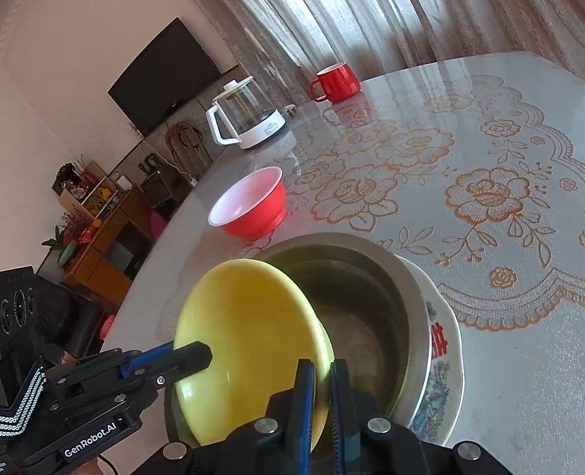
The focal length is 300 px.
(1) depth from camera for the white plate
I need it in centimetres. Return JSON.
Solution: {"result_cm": 12.6}
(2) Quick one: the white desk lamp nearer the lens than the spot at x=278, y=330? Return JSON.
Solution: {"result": null}
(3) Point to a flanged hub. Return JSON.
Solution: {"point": null}
